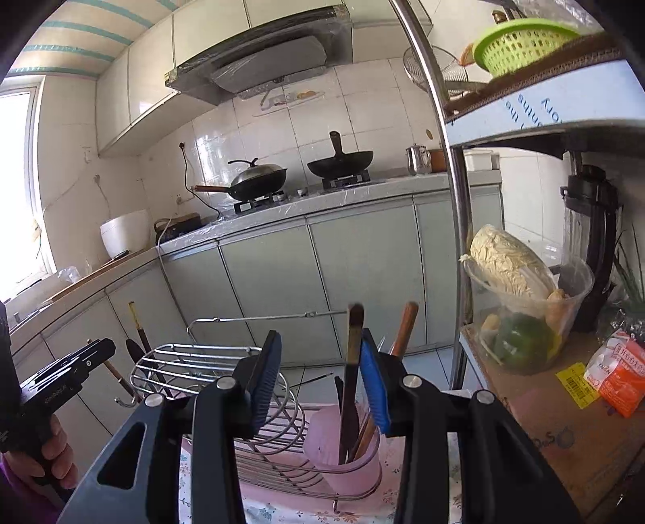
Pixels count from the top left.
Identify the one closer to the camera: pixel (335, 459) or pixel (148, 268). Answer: pixel (335, 459)
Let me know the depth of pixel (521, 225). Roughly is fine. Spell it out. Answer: sixty-six centimetres
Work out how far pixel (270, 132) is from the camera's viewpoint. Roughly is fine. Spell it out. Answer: one hundred twenty-nine centimetres
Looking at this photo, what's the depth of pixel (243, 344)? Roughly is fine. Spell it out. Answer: one hundred seventeen centimetres
